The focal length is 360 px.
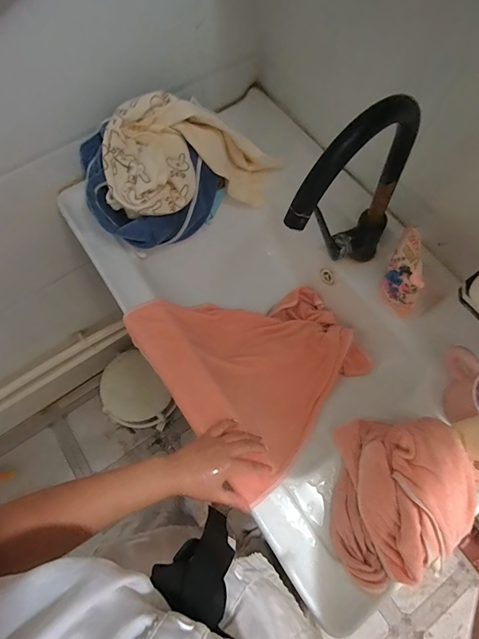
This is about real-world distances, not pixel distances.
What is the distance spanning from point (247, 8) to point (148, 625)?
791 millimetres

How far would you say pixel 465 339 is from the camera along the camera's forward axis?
0.512 metres

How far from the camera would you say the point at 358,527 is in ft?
1.513

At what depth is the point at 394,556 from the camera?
43.1 cm

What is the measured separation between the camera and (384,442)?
0.461 m

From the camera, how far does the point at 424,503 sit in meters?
0.411

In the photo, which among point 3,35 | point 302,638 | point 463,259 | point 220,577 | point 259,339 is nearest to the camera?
point 220,577

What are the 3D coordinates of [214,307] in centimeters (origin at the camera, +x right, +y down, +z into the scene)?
(-4.5, -2.1, 65.3)

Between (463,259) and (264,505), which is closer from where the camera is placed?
(264,505)

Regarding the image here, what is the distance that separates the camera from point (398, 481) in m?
0.431

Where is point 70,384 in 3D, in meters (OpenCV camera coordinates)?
(-0.559, 0.214, 1.191)

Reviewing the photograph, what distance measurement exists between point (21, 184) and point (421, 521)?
30.48 inches

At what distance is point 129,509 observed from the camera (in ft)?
1.328

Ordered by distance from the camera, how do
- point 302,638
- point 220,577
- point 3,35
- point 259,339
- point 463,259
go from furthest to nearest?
1. point 259,339
2. point 463,259
3. point 3,35
4. point 302,638
5. point 220,577

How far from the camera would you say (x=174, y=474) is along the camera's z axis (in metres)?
0.438

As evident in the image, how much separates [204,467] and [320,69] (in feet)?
2.362

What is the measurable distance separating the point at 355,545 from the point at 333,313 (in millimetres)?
373

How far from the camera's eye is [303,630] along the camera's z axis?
394mm

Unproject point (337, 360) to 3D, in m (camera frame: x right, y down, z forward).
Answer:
(0.171, 0.072, 0.625)

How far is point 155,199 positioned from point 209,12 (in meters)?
0.322

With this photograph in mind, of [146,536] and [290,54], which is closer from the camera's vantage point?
[146,536]

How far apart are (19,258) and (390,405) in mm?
755
